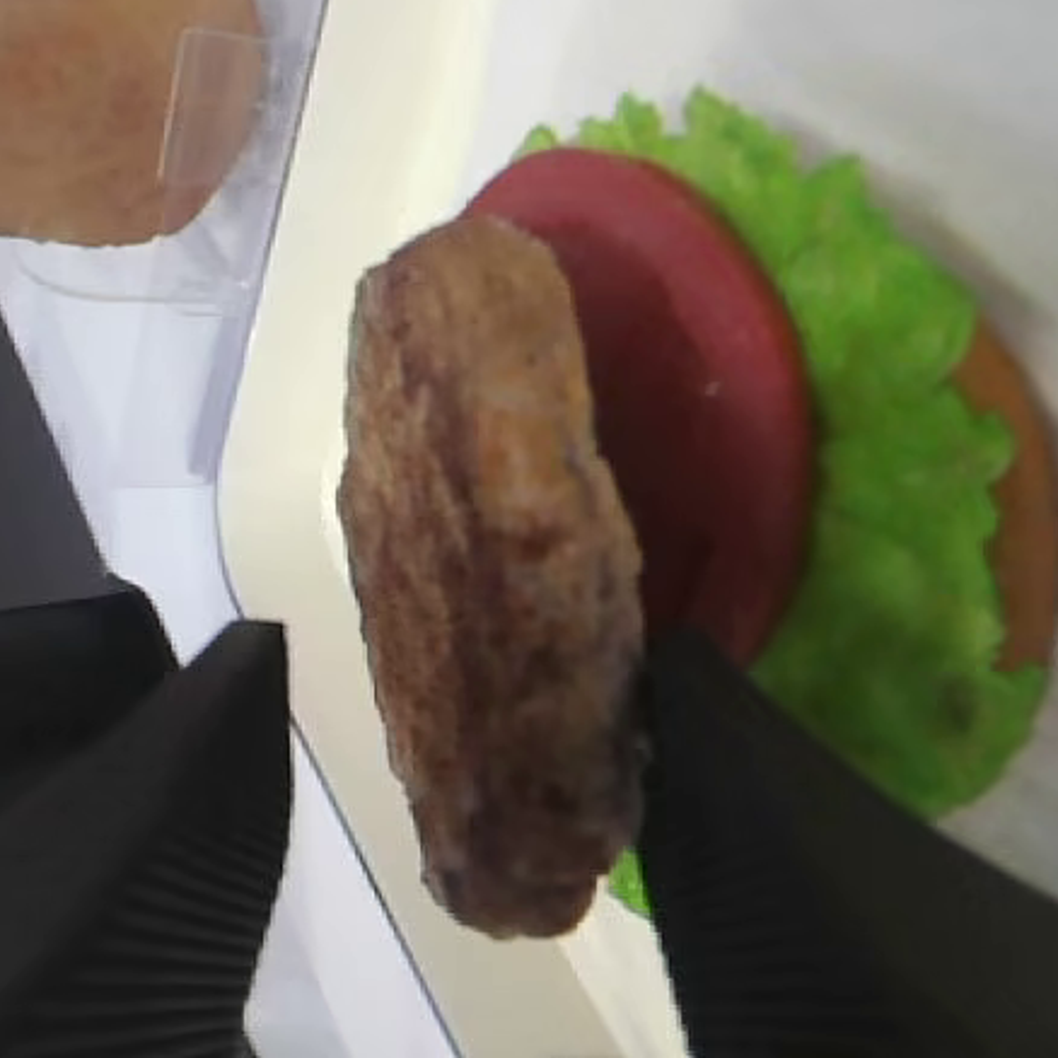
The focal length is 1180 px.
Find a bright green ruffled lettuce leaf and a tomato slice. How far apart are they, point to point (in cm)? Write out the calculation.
Bright green ruffled lettuce leaf: at (885, 648), depth ≈ 13.7 cm
Tomato slice: at (696, 368), depth ≈ 14.8 cm
Offset across the image ≈ 3.9 cm
Depth offset = 14.8 − 13.7 = 1.1 cm
Distance = √(offset across the image² + depth offset²) = √(3.9² + 1.1²) = 4.1 cm
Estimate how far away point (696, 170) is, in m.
0.154
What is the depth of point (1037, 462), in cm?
13.3
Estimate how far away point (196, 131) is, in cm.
30.0
